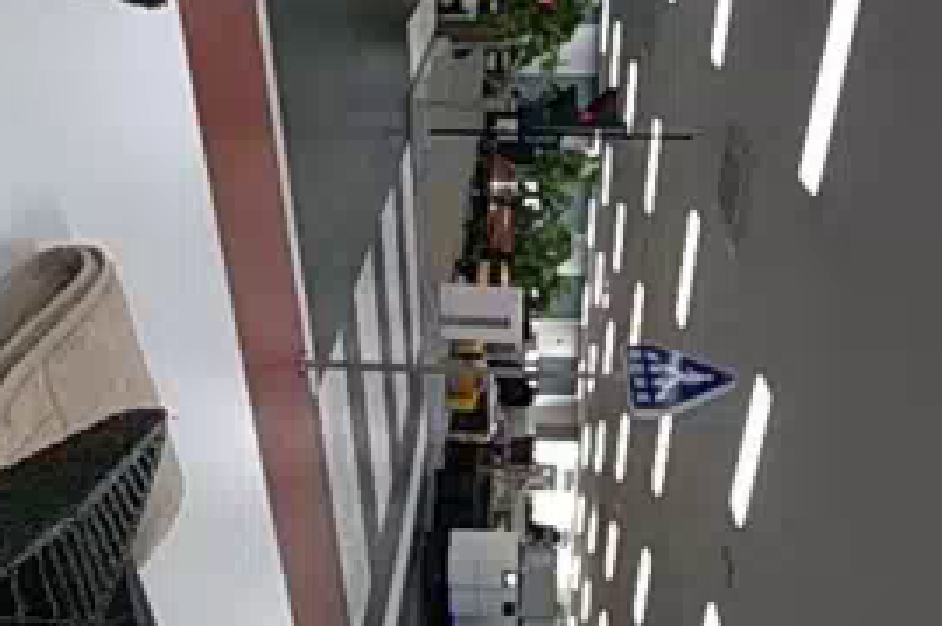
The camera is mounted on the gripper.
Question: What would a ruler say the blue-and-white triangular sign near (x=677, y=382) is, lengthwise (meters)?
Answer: 0.46

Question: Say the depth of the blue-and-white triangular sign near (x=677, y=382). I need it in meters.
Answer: 3.37

